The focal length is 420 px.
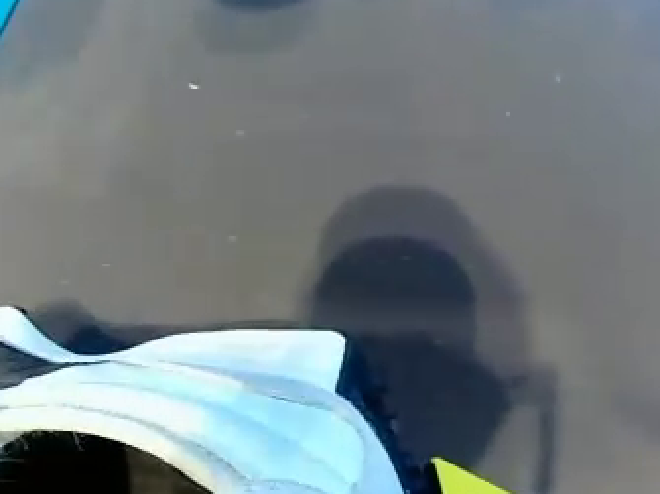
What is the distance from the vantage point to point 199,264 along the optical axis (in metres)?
0.189

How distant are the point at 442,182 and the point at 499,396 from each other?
0.325 feet

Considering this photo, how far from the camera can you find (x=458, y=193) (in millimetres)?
178

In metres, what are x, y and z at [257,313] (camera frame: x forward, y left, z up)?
(0.182, 0.033, -0.029)

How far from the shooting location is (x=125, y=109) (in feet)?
0.692

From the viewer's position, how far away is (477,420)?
16.2cm

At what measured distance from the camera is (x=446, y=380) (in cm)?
16.7

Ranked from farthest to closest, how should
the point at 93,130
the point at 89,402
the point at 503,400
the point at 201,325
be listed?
1. the point at 93,130
2. the point at 201,325
3. the point at 503,400
4. the point at 89,402

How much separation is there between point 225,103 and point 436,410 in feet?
0.587

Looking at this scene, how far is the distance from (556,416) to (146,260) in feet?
0.686

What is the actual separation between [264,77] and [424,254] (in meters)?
0.120

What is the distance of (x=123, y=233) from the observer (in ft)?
0.650

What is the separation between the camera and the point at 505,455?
0.516 feet

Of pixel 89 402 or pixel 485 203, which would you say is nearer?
pixel 89 402

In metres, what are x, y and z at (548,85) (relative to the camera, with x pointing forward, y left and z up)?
(0.181, -0.107, 0.087)

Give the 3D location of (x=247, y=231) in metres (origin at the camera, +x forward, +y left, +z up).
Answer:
(0.189, 0.038, 0.008)

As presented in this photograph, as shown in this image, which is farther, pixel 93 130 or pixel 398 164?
pixel 93 130

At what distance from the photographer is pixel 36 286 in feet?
0.667

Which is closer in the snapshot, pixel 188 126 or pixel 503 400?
pixel 503 400

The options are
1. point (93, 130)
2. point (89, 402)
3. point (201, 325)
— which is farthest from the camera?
point (93, 130)

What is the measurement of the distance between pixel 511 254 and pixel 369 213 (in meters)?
0.065

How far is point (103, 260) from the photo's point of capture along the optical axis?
198 millimetres

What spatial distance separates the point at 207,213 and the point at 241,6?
12.6 cm
